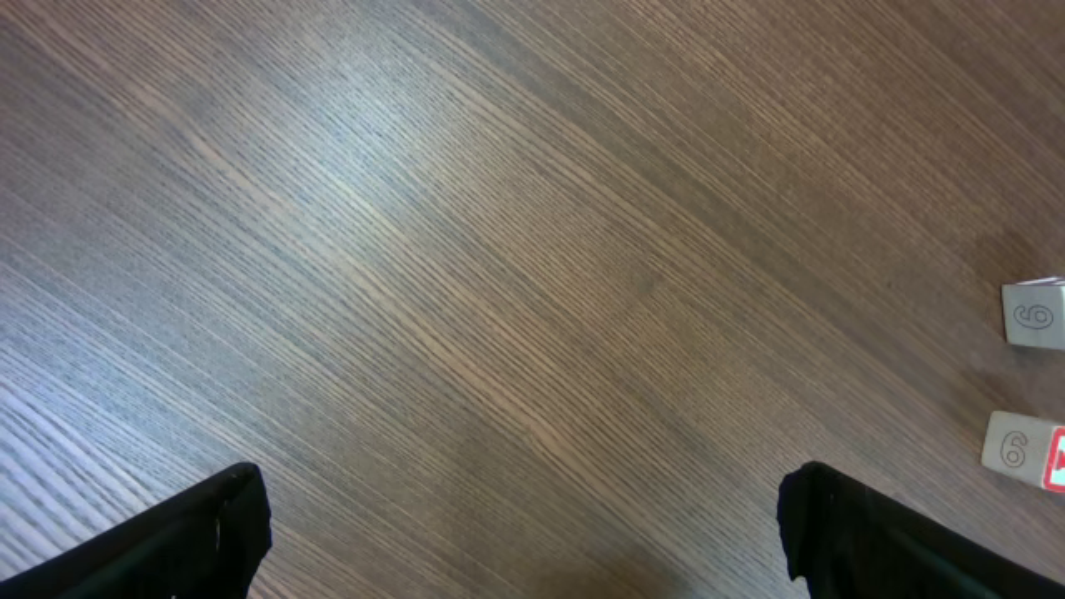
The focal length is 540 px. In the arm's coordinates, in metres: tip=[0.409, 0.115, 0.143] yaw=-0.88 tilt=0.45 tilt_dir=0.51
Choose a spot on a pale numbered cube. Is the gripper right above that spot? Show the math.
Pale numbered cube: pixel (1034, 298)
Spot straight below the gripper: (502, 369)
Gap right in the picture ≈ 0.252 m
Gap up in the picture ≈ 0.035 m
Picture right, in the arm's axes = (cos(yaw), sin(yaw)) = (cos(-0.88), sin(-0.88)) = (0.637, -0.771)
Picture up, in the arm's axes = (-sin(yaw), cos(yaw)) = (0.771, 0.637)
Move = gap right * picture right + gap up * picture up = 0.252 * (0.637, -0.771) + 0.035 * (0.771, 0.637) = (0.188, -0.172) m
Goal = tip + move = (0.409, 0.115) + (0.188, -0.172) = (0.597, -0.057) m
Length of the move = sqrt(0.188^2 + (-0.172)^2) = 0.255 m
Lined up (within 0.02 m)? 0.255 >= 0.02, so no
